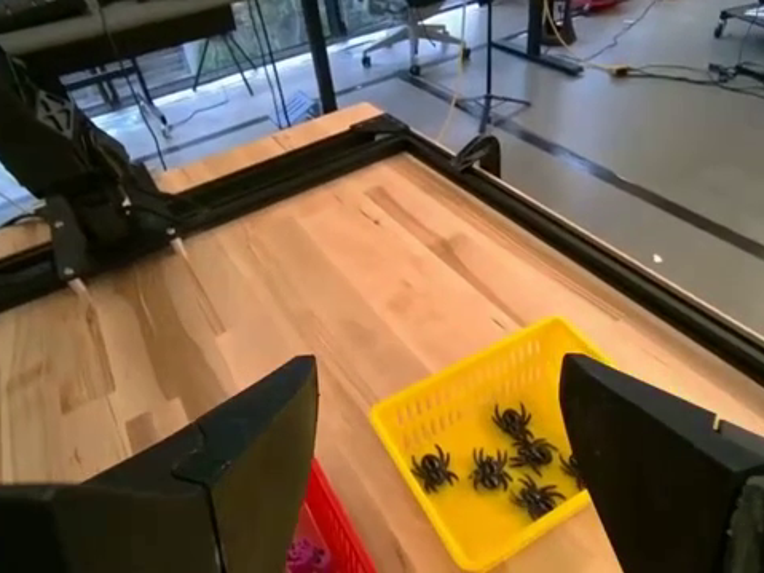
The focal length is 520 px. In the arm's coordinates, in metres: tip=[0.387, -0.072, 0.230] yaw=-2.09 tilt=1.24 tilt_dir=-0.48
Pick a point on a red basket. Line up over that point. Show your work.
Red basket: at (332, 525)
Spot straight below the gripper: below the picture
Error right in the picture ≈ -0.074 m
Error up in the picture ≈ 0.069 m
Picture right, in the arm's axes = (cos(yaw), sin(yaw)) = (cos(-2.09), sin(-2.09)) = (-0.496, -0.868)
Picture up, in the arm's axes = (-sin(yaw), cos(yaw)) = (0.868, -0.496)
Move = error right × picture right + error up × picture up = -0.074 × (-0.496, -0.868) + 0.069 × (0.868, -0.496) = (0.097, 0.030) m
Target = tip + move = (0.387, -0.072) + (0.097, 0.030) = (0.484, -0.042) m
Distance to move = √(0.097² + 0.030²) = 0.102 m
Lined up already (within 0.02 m)? 0.102 ≥ 0.02, so no
